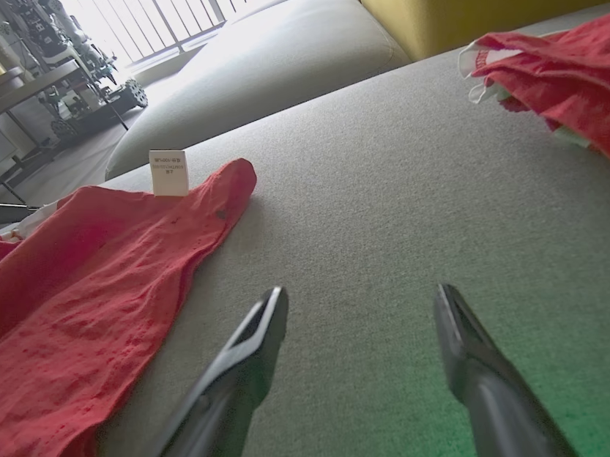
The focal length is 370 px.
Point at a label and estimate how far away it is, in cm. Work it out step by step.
Position in the image: (166, 160)
Edge pixels: (169, 150), (169, 195)
Size in pixels = 195 - 150 = 45 px
Real size ~ 3.0 cm
Distance = focal length * real size / size in pixels = 370 * 3.0 / 45 = 24.7 cm
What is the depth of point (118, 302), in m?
0.19
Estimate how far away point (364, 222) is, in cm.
18.3
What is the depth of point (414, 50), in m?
0.54
